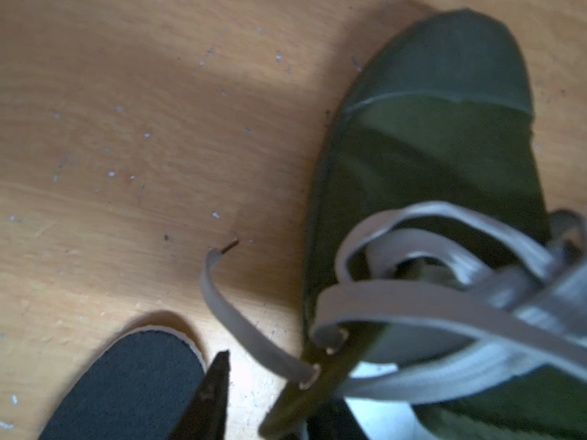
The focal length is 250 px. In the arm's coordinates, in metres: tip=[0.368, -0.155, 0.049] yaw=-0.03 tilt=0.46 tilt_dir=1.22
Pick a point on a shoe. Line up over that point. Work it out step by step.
Shoe: at (129, 398)
Spot straight below the gripper: (247, 318)
Offset right in the picture ~ -0.061 m
Offset up in the picture ~ -0.035 m
Picture right, in the arm's axes = (cos(yaw), sin(yaw)) = (cos(-0.03), sin(-0.03)) = (1.000, -0.030)
Picture up, in the arm's axes = (-sin(yaw), cos(yaw)) = (0.030, 1.000)
Move = offset right * picture right + offset up * picture up = -0.061 * (1.000, -0.030) + (-0.035) * (0.030, 1.000) = (-0.062, -0.033) m
Goal = tip + move = (0.368, -0.155) + (-0.062, -0.033) = (0.306, -0.188) m
Length of the move = sqrt((-0.062)**2 + (-0.033)**2) = 0.070 m
Lined up before moving (within 0.02 m)? 0.070 >= 0.02, so no
